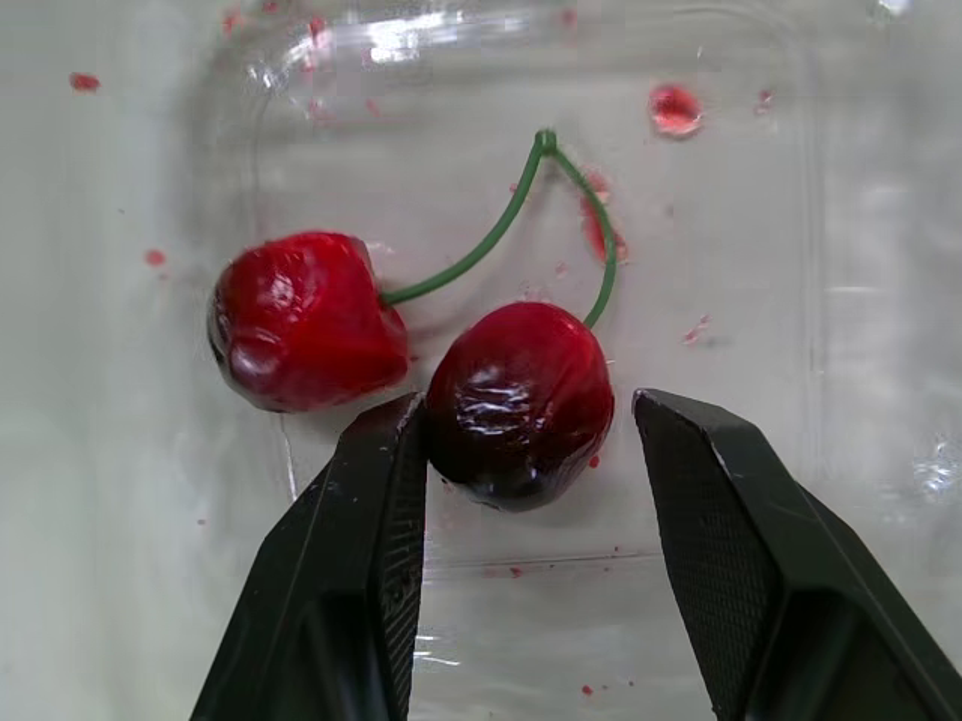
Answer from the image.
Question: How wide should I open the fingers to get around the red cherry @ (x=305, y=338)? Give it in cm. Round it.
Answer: 3 cm.

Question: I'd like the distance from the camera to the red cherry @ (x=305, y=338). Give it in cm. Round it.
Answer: 9 cm.

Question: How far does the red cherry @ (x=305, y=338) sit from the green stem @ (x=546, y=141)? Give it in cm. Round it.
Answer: 5 cm.

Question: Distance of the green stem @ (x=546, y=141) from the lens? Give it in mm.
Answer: 106 mm.

